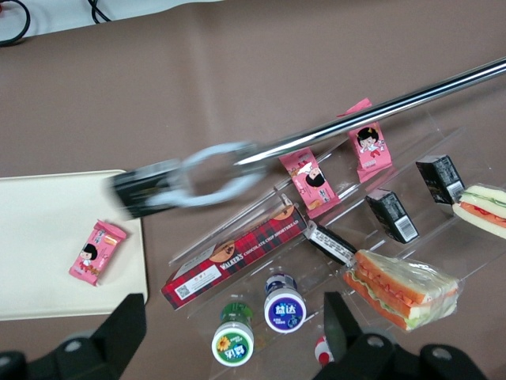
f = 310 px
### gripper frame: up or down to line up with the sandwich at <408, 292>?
down

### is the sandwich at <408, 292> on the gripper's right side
yep

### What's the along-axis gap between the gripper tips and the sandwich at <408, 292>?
about 0.148 m

